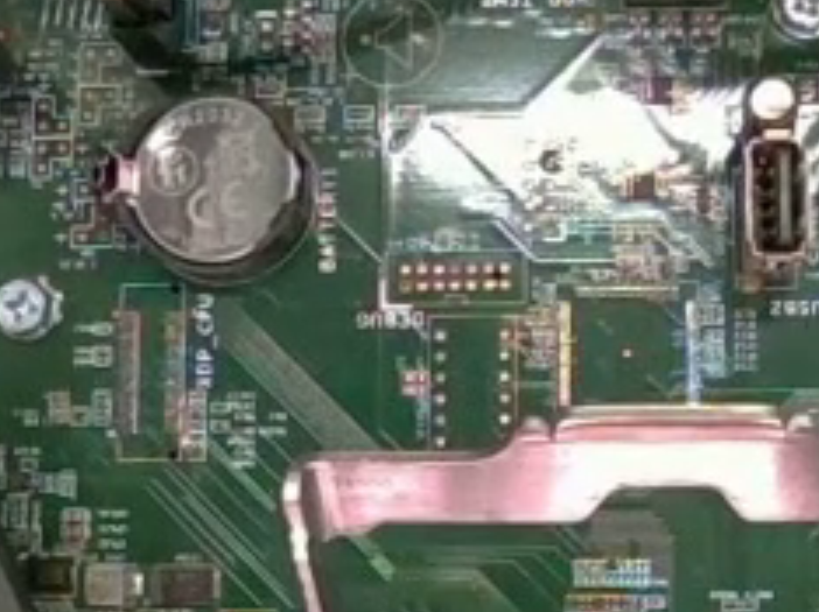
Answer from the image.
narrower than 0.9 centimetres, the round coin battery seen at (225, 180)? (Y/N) N.
